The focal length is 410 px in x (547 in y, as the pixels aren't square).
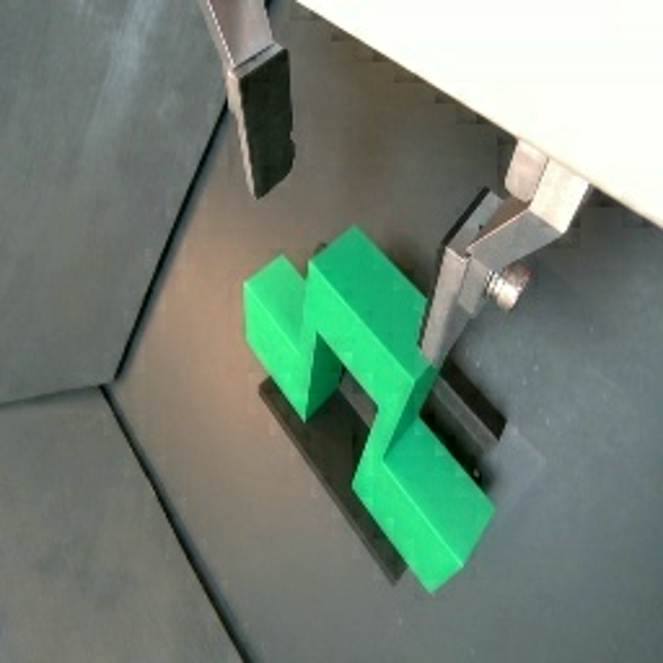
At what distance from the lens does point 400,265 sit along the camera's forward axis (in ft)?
0.833

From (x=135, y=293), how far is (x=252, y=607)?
220 mm

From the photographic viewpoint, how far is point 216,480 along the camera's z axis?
32.7 cm

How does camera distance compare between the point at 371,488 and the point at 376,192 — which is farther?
the point at 376,192

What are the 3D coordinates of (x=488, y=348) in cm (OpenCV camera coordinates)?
(9.3, 0.7, 22.9)

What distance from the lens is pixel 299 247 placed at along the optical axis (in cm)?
29.0

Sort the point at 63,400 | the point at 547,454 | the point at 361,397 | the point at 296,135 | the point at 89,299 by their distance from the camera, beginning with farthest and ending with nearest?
the point at 63,400 → the point at 89,299 → the point at 296,135 → the point at 361,397 → the point at 547,454

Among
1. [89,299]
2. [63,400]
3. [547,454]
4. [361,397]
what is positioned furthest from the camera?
[63,400]

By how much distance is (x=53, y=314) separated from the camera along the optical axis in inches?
13.85

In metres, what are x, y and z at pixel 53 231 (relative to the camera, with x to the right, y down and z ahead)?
(-0.223, -0.061, 0.330)

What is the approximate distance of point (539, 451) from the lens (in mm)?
216

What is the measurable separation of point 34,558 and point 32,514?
2.9 centimetres

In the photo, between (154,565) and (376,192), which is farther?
(154,565)

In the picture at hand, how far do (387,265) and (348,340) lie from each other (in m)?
0.031

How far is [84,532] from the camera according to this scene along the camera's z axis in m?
0.336

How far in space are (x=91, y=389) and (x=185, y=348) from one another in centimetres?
12.2

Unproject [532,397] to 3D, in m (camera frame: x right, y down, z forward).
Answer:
(0.113, 0.027, 0.218)

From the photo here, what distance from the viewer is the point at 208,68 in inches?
12.00

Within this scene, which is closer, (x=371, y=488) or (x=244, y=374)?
(x=371, y=488)

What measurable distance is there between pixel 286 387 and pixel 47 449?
0.260m

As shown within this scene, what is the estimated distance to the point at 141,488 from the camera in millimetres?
354

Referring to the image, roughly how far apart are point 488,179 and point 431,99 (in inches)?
2.05

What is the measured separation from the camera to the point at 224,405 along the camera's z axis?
324 millimetres
